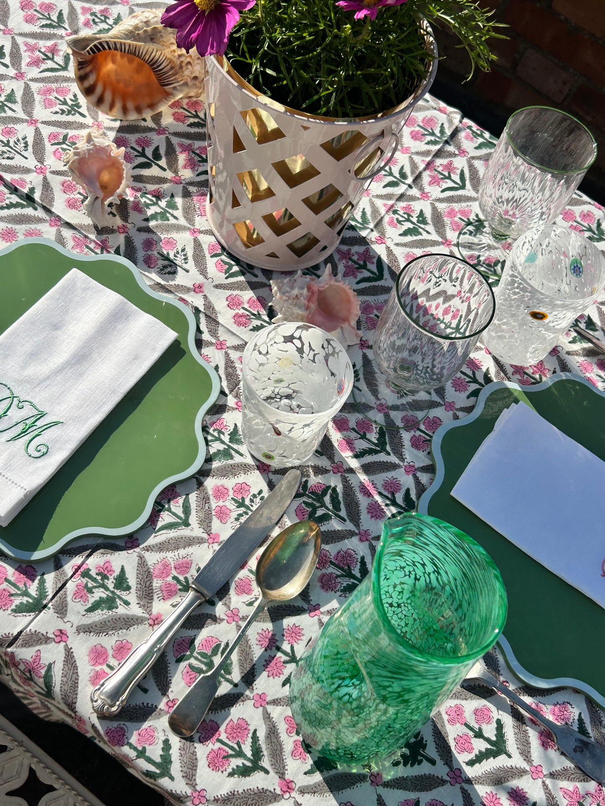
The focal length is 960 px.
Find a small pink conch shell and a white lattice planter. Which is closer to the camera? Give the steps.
Small pink conch shell: at (99, 173), depth ~ 87.9 cm
White lattice planter: at (290, 170), depth ~ 77.9 cm
Depths: 77.9 < 87.9
Answer: white lattice planter
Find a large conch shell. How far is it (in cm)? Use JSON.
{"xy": [135, 67], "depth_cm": 91.7}
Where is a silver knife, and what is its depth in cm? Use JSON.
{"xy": [197, 593], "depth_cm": 72.6}
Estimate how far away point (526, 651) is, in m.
0.758
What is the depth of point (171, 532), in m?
0.757
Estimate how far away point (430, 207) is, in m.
0.988
